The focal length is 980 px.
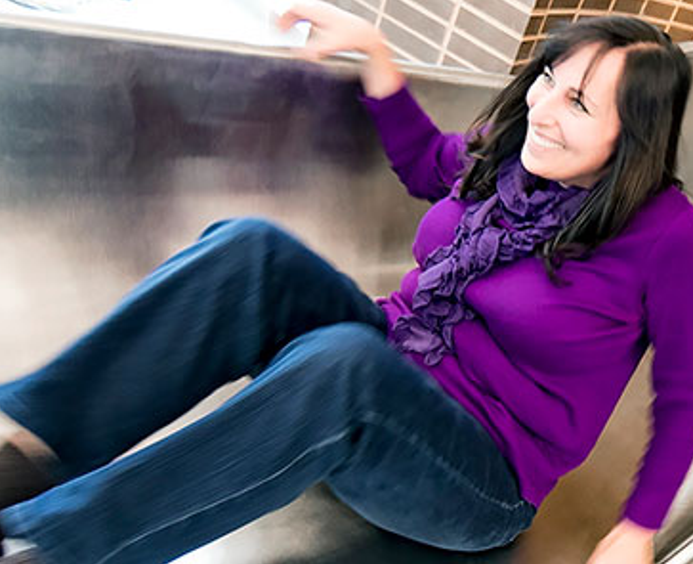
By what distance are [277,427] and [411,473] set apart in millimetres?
200

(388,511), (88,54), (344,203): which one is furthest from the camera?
(344,203)

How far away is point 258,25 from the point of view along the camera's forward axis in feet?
12.5

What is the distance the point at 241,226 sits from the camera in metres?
1.21

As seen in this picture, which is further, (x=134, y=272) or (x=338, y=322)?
(x=134, y=272)

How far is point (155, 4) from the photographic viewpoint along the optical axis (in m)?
3.98

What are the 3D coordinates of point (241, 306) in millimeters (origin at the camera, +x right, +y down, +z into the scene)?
(-127, 30, 1206)

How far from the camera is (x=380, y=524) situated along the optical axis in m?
1.30

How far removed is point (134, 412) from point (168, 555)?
0.71ft

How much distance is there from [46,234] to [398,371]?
2.39 feet

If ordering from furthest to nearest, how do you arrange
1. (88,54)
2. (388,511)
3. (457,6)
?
(457,6)
(88,54)
(388,511)

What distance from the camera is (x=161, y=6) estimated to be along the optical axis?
13.0ft

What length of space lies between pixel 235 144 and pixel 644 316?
0.80 metres

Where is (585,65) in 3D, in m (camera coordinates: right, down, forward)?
(0.30, -0.27, 1.21)

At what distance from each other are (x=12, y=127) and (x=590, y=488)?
108 centimetres

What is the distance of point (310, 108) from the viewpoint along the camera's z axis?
1766 millimetres

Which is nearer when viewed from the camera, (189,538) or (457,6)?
(189,538)

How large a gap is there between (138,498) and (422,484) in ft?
1.17

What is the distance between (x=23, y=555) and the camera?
968 millimetres

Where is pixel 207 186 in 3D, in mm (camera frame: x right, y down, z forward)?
(-239, -165, 1713)

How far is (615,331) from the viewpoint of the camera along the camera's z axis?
124 cm

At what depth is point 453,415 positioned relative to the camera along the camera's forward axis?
1.18 metres

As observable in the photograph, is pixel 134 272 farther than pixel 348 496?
Yes
